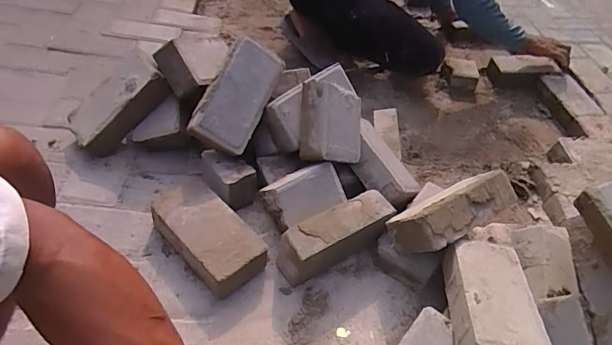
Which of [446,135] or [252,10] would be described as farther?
[252,10]

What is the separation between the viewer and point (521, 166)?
1107 mm

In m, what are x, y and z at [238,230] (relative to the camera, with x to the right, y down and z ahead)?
(-0.115, 0.098, 0.750)

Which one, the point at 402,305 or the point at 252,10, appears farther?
the point at 252,10

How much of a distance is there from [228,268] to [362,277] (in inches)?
9.82

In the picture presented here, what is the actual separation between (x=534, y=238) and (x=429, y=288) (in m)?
0.191

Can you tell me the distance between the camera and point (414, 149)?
3.756ft

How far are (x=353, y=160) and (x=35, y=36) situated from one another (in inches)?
35.35

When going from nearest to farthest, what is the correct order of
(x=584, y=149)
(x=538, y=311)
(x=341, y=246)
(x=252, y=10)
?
(x=538, y=311)
(x=341, y=246)
(x=584, y=149)
(x=252, y=10)

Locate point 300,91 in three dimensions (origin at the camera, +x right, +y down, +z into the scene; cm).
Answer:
(-1.1, -15.8, 85.3)

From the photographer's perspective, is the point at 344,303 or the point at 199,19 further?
the point at 199,19

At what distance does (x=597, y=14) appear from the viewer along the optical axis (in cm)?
157.6

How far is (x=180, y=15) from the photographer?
134.4 cm

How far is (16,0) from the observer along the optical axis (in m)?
1.242

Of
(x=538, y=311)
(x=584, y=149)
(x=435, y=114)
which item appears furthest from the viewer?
(x=435, y=114)

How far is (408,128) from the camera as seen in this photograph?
1.208 metres

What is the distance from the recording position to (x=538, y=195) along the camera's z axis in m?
1.057

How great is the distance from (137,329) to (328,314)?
0.457 meters

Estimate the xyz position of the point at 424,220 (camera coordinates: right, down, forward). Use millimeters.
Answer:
(184, 74, 682)

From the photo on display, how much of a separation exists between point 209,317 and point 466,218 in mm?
442

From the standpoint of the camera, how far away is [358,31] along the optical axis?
125.5 centimetres

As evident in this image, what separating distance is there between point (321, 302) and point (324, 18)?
80.8 centimetres

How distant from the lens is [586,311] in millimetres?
576
